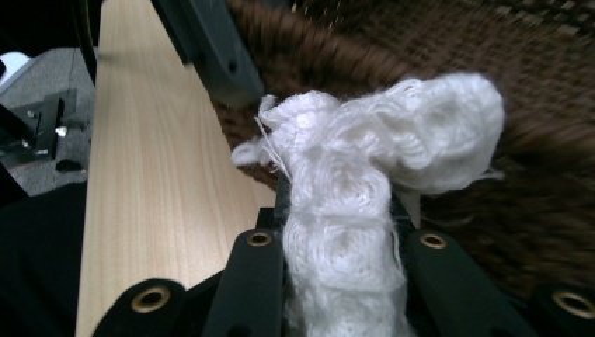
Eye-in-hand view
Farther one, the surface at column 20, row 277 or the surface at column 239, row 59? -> the surface at column 20, row 277
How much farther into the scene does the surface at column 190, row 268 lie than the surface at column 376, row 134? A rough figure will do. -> around 10 centimeters
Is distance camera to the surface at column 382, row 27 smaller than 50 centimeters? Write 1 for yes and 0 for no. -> 1
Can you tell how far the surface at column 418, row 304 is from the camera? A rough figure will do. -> around 6 centimeters
